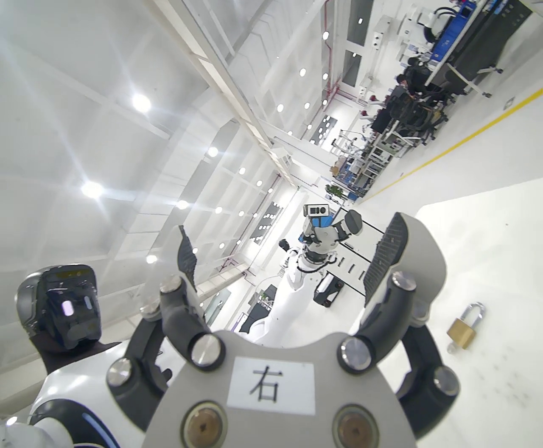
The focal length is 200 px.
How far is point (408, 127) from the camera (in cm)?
387.0
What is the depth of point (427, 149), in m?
3.74
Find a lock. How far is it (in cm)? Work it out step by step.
Pixel: (463, 335)
Endpoints: (454, 321), (475, 334)
Size in the image = sqrt((475 - 454)^2 + (334 - 321)^2) = 25 px
Actual size ≈ 3.8 cm
Distance from the camera = focal length * actual size / size in the image = 200 * 3.8 / 25 = 30.4 cm
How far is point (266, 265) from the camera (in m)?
6.83
